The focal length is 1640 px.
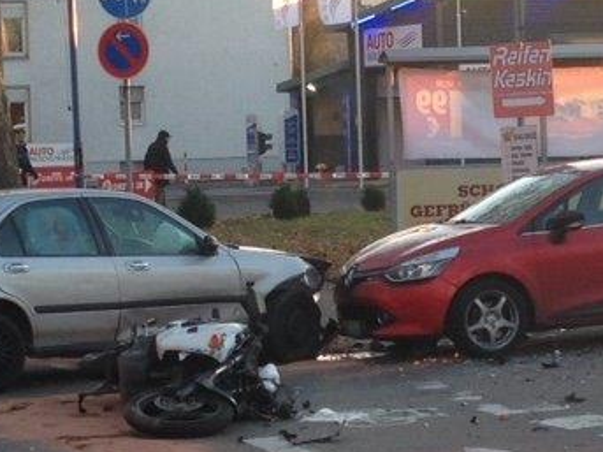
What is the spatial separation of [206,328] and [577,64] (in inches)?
380

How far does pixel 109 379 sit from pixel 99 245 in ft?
4.81

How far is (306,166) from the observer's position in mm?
46736

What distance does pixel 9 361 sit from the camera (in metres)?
12.1

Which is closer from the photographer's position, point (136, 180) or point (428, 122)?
point (428, 122)

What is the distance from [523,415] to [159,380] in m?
2.40

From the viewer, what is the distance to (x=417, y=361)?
13.4m

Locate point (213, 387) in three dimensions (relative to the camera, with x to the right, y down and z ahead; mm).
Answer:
(-555, 1023, 10409)

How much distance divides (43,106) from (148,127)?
382 centimetres

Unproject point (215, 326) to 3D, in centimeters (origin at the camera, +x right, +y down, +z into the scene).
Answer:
(-56, 66, 1079)

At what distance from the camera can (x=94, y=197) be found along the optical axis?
12752 millimetres

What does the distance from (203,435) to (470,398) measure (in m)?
2.21

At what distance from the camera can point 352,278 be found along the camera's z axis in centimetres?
1351

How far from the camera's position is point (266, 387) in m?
10.7

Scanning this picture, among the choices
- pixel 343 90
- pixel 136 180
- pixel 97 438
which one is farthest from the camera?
pixel 343 90

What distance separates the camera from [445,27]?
158 ft

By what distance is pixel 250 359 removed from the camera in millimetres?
10702

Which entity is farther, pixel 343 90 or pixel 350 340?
pixel 343 90

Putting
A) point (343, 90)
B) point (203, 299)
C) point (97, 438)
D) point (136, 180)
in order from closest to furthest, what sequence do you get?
point (97, 438) < point (203, 299) < point (136, 180) < point (343, 90)

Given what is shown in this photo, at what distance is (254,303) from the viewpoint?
12.3 meters

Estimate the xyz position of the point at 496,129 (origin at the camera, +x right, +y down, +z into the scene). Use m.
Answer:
(2.34, -1.16, 19.69)

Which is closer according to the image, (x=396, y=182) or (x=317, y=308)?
(x=317, y=308)

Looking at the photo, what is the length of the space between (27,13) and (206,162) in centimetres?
831
